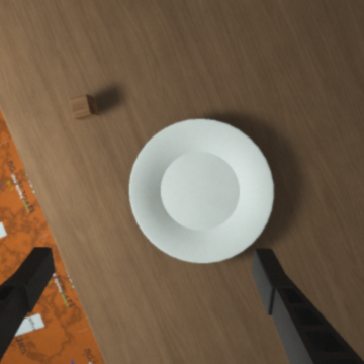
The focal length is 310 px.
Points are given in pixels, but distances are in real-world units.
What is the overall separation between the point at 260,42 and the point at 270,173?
0.535 ft

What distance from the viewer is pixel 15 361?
4.000 ft

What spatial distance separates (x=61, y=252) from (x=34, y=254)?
13.33 inches

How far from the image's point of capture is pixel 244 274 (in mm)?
418

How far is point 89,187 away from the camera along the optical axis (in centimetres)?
44.5

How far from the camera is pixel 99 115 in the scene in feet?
1.42

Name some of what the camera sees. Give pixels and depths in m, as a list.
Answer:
- plate [201,191]: 0.414 m
- block [84,107]: 0.408 m

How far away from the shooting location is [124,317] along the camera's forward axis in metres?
0.45

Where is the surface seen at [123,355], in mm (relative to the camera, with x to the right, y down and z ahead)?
(-88, 260, 459)

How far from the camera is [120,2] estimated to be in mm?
414

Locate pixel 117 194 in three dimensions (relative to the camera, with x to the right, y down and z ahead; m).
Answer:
(-0.093, 0.018, 0.439)

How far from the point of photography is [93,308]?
461 millimetres

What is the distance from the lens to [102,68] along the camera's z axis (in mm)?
426
